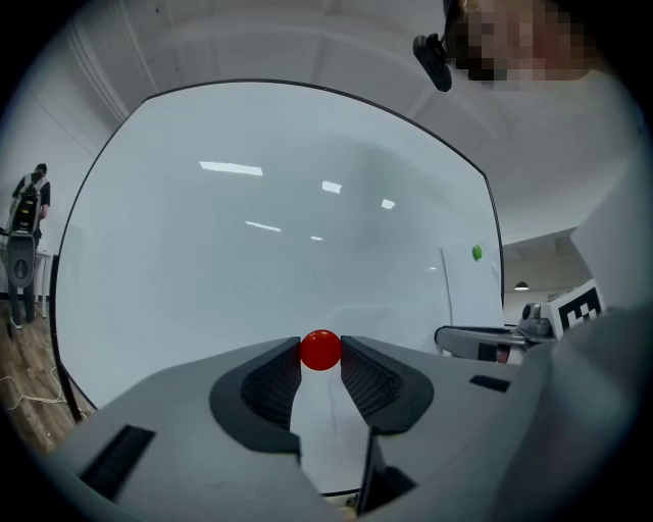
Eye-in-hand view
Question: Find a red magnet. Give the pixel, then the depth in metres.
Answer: column 320, row 351, 0.104 metres

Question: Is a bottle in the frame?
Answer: no

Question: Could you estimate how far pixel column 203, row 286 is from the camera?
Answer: 0.152 metres

